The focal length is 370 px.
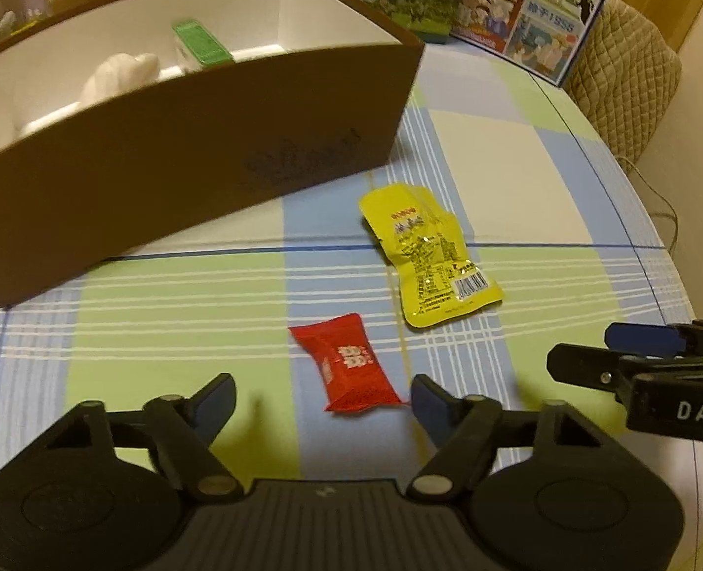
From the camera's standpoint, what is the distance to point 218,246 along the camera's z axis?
24.0cm

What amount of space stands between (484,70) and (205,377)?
51.0cm

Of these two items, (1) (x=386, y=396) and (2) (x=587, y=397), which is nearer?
(1) (x=386, y=396)

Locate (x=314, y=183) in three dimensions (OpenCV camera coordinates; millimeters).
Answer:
(-28, -78, 273)

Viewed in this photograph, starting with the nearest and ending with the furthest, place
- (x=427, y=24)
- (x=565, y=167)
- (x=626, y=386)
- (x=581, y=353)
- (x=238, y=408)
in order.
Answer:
(x=626, y=386) → (x=581, y=353) → (x=238, y=408) → (x=565, y=167) → (x=427, y=24)

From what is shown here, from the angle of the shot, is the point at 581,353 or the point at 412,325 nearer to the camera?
the point at 581,353

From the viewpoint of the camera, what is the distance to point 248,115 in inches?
7.33

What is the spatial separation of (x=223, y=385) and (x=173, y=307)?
4.32 inches

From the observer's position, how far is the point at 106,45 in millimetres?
256

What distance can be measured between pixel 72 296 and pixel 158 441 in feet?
0.655

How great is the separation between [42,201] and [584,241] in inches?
16.82

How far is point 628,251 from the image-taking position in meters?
0.314

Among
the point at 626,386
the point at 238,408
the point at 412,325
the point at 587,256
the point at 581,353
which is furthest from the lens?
the point at 587,256

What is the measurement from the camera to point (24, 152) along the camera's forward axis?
0.116m

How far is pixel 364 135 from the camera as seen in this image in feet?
0.828

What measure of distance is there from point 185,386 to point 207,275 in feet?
0.246

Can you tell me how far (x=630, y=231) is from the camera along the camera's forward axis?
33.1cm

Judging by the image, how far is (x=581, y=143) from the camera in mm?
393

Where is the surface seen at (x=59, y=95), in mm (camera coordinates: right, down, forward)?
(-313, -212, 265)

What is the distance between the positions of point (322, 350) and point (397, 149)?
20.4 centimetres

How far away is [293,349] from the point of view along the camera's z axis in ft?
0.706

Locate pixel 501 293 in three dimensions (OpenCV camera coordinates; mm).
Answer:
(107, 6, 247)

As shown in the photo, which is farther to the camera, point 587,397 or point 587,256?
point 587,256
